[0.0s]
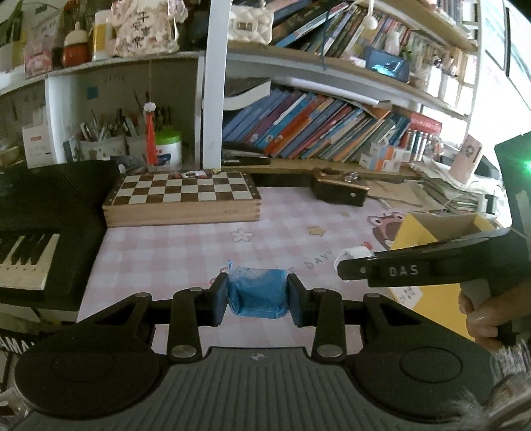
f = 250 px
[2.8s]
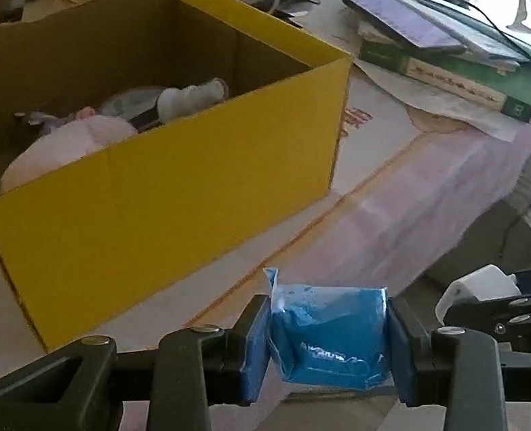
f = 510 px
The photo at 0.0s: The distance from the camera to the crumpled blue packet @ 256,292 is 12.8 centimeters.
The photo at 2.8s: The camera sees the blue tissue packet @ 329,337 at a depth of 13.1 centimeters.
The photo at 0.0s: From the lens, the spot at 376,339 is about 6.1 centimeters away.
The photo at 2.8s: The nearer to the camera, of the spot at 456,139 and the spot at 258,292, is the spot at 258,292.
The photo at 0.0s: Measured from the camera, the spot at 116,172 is 48.0 centimeters away.
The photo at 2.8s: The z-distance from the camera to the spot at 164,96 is 35.4 centimeters.
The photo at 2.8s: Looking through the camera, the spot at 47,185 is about 21.3 centimeters away.
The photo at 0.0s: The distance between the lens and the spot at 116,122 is 58.3 centimeters.
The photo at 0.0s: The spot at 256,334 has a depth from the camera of 26.4 centimeters.
